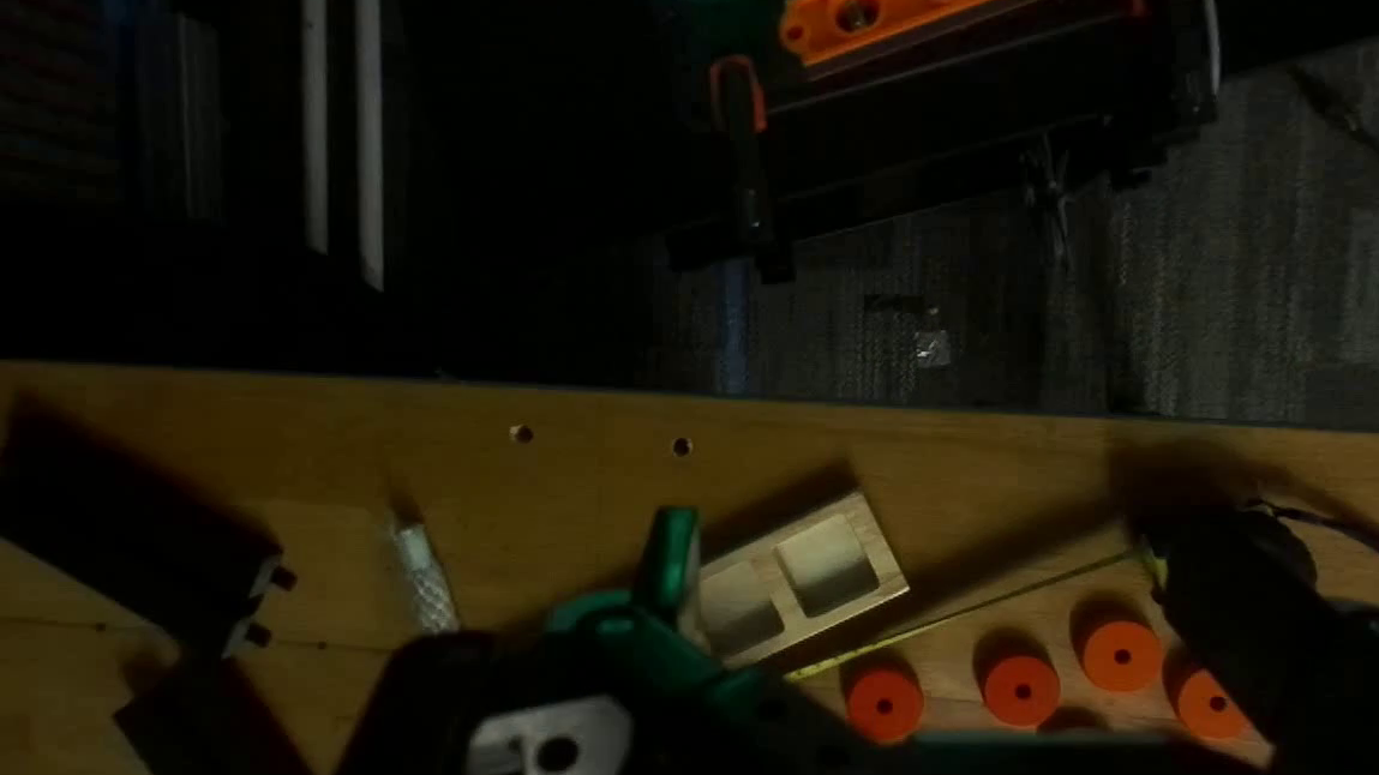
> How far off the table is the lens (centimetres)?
42.4
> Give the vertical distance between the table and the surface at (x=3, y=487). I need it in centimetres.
1.9
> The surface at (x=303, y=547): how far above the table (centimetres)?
0.0
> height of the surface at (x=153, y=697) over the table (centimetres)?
1.5
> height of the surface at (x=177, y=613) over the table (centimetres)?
2.6
